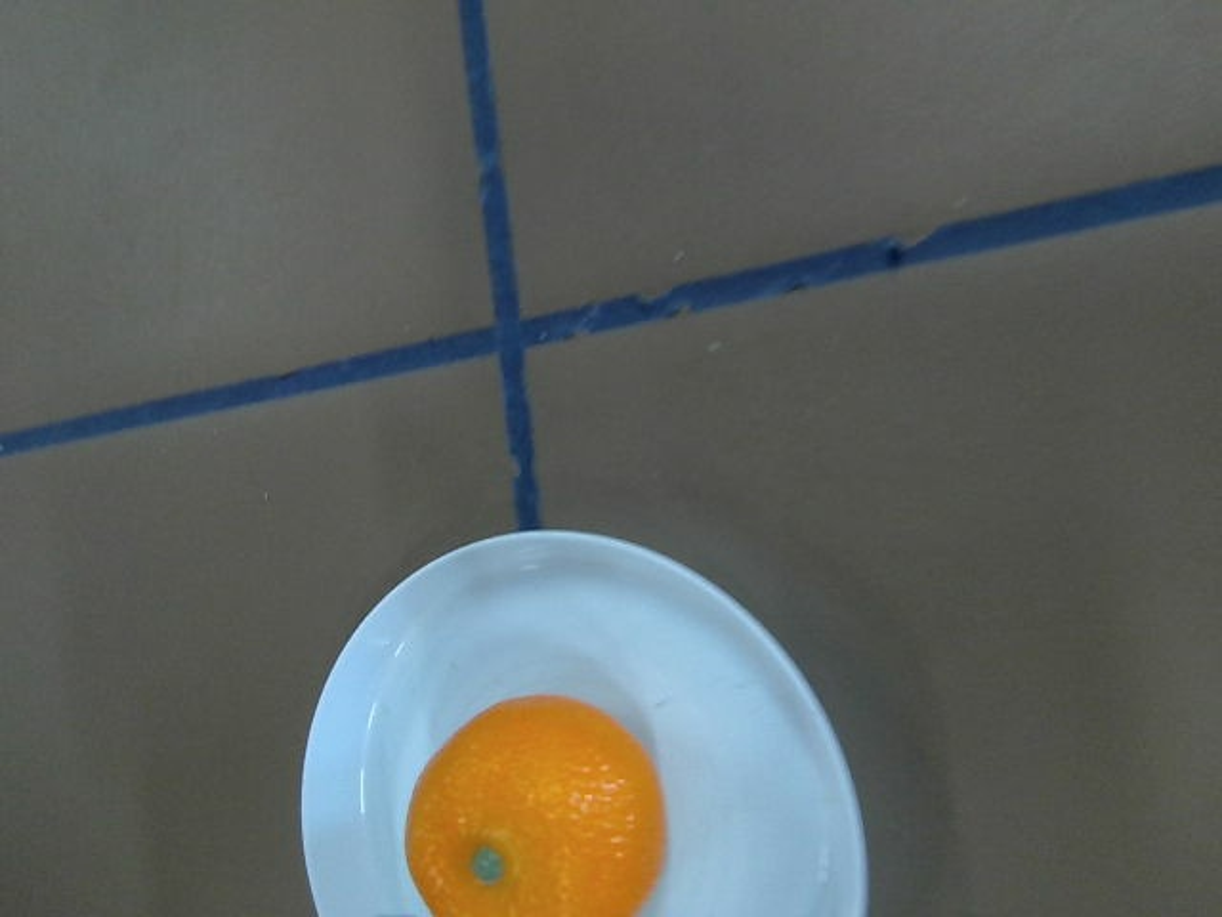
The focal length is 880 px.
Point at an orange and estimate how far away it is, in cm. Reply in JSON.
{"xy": [537, 816], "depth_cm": 25.1}
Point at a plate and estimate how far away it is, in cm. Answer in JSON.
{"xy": [596, 619], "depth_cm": 28.9}
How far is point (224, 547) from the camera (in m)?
0.352
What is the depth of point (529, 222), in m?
0.307
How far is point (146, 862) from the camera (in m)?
0.363
